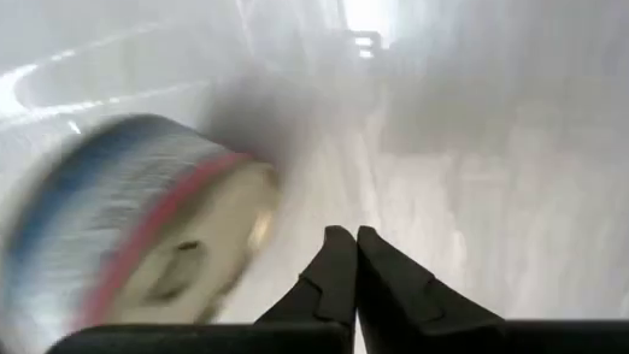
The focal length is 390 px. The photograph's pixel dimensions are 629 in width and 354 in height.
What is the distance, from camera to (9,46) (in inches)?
6.75

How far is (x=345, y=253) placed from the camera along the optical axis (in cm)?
8.7

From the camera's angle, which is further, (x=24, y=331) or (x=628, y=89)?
(x=24, y=331)

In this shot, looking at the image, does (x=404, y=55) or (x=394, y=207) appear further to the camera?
(x=394, y=207)

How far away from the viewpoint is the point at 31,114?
18.5 centimetres

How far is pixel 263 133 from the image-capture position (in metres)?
0.15

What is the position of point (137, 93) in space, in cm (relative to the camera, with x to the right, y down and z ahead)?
(-7.3, -3.5, 16.1)

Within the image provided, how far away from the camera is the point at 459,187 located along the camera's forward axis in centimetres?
13.5

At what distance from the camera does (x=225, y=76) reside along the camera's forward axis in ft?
0.48

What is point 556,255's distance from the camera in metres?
0.13

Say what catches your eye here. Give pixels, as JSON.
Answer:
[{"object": "loose tin", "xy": [137, 235]}]

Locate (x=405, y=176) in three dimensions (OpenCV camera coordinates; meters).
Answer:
(0.033, 0.000, 0.140)

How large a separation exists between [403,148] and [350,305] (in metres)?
0.08

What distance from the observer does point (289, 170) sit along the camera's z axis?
0.15 meters

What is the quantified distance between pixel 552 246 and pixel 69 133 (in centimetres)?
20.8

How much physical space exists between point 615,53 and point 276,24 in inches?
3.92

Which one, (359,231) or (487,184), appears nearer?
(359,231)
